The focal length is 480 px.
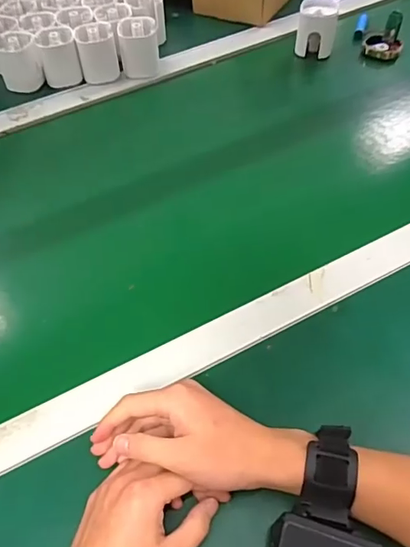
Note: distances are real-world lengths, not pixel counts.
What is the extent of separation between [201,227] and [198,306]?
4.58 inches

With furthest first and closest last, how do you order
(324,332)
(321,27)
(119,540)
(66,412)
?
(321,27)
(324,332)
(66,412)
(119,540)

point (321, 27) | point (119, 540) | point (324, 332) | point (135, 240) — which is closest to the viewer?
point (119, 540)

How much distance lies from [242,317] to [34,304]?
10.64 inches

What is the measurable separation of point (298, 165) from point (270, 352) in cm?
34.3

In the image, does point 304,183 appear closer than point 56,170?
Yes

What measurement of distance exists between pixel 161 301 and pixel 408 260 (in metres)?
0.332

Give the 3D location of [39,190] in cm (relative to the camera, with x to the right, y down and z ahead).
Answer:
(-31.7, -15.8, 91.7)

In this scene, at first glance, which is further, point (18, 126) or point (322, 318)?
point (18, 126)

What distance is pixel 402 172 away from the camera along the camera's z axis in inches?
26.14

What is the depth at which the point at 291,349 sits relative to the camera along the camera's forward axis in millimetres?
447

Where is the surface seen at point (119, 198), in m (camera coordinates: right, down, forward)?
(-0.115, -0.100, 0.649)

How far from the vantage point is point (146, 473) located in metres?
0.342

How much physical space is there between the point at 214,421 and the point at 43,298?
33.2 centimetres

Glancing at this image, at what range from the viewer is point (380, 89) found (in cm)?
74.7

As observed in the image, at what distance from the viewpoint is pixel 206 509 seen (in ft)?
1.134

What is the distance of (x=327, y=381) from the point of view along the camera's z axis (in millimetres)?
424

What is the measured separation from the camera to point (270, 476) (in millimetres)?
336

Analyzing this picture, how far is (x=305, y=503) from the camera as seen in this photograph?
1.105 feet

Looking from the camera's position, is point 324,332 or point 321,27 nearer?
point 324,332

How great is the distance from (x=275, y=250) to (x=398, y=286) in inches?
10.06

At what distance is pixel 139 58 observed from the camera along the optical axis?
0.716 meters

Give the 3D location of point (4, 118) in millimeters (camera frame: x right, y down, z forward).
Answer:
(-282, -217, 675)
